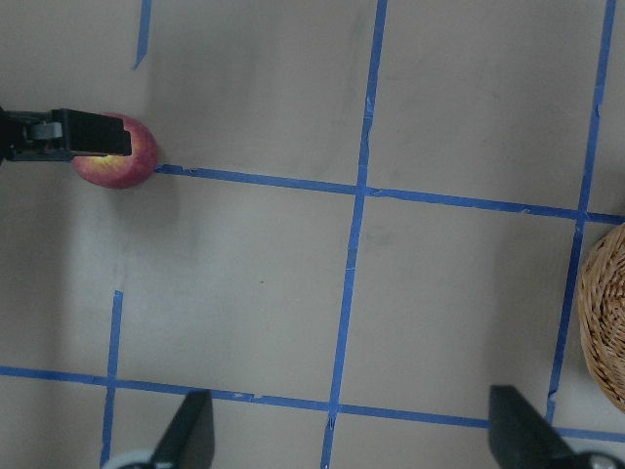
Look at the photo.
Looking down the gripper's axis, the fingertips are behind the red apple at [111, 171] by 0.27 m.
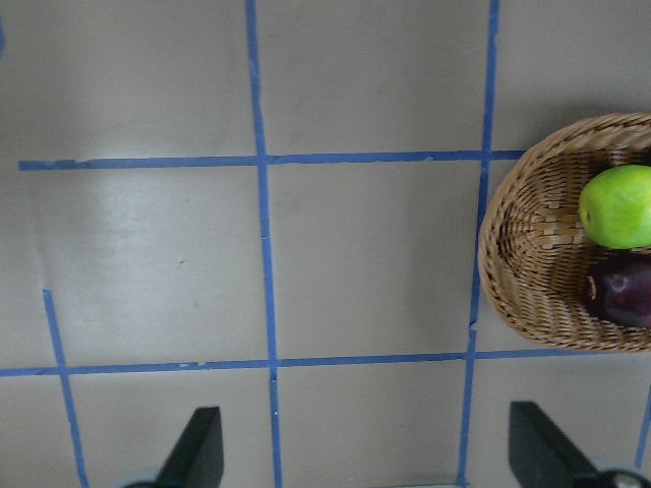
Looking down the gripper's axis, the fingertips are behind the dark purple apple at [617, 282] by 0.32 m.
